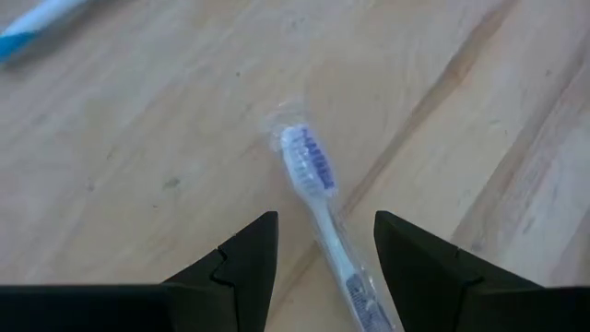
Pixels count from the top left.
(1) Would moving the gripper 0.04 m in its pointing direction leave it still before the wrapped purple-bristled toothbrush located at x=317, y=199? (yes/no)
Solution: no
